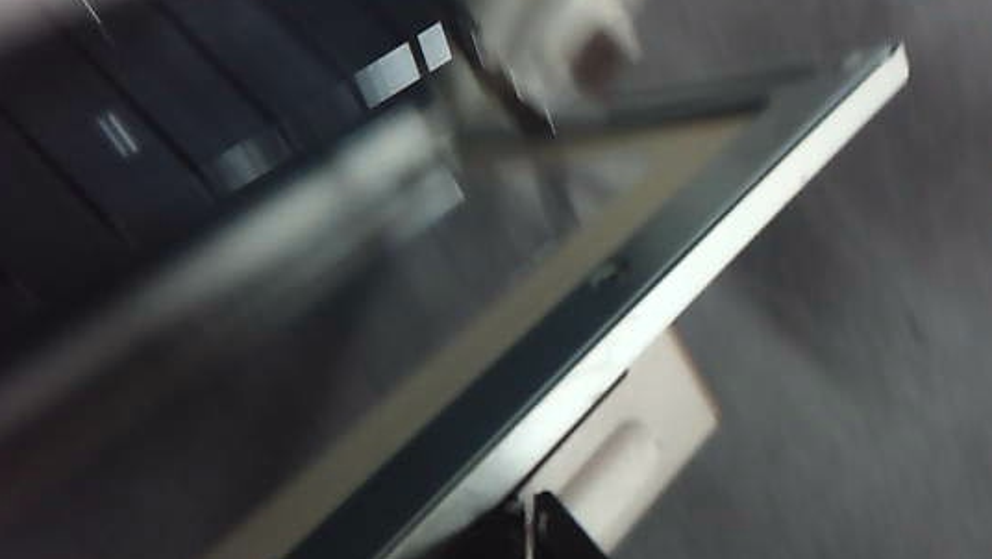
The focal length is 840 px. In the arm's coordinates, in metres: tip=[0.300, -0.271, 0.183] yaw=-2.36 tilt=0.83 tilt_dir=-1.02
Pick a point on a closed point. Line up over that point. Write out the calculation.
Closed point: pixel (532, 521)
Spot straight below the gripper: (527, 487)
Error right in the image ≈ -0.005 m
Error up in the image ≈ -0.011 m
Image right, in the arm's axes = (cos(yaw), sin(yaw)) = (cos(-2.36), sin(-2.36)) = (-0.710, -0.704)
Image up, in the arm's axes = (-sin(yaw), cos(yaw)) = (0.704, -0.710)
Move = error right × image right + error up × image up = -0.005 × (-0.710, -0.704) + (-0.011) × (0.704, -0.710) = (-0.004, 0.011) m
New position = tip + move = (0.300, -0.271) + (-0.004, 0.011) = (0.296, -0.260) m
Length of the move = √((-0.004)² + 0.011²) = 0.012 m
Lined up before moving (within 0.02 m)? 0.012 < 0.02, so yes
